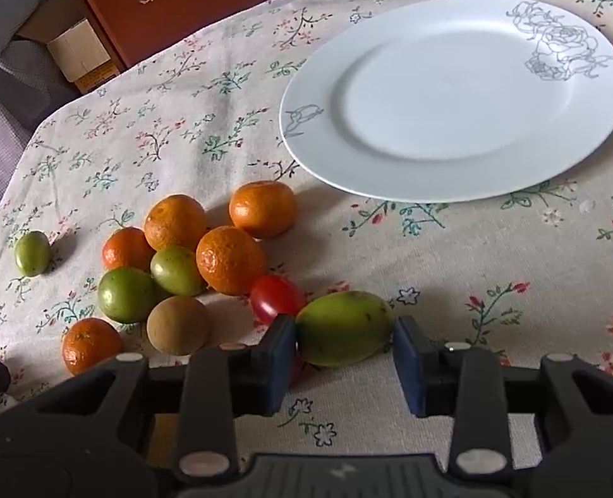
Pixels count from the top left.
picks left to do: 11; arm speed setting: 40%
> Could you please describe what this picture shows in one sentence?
A black gripper with bluish fingertips is around a green oval fruit, next to a group of orange, green, red and brown fruits and an empty white plate.
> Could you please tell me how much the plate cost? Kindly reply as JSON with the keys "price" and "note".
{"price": null, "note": "The price of the plate can't be told from the photo."}
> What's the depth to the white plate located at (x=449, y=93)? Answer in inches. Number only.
9.9
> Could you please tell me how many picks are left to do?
11 picks
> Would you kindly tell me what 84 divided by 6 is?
It is 14.
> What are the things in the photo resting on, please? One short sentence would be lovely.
They are resting on a pale cloth with a floral pattern.
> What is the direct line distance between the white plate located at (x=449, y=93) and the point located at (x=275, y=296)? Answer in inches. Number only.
6.1
